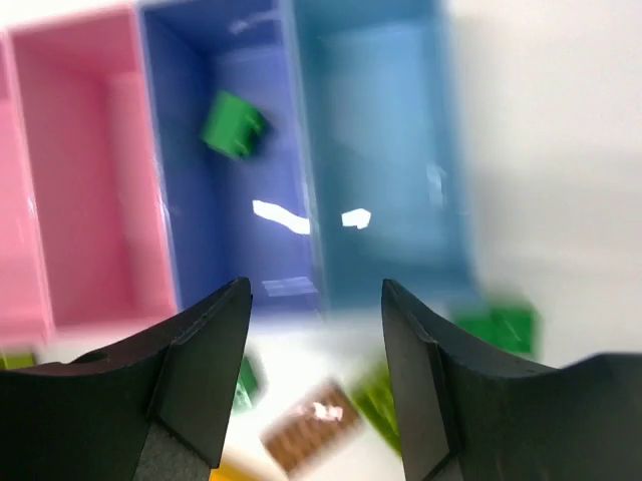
measured depth of point <323, 444>: 9.9 in.
the darker blue bin near <216, 230> camera distance: 9.6 in.
point <591, 103> observed depth: 9.1 in.
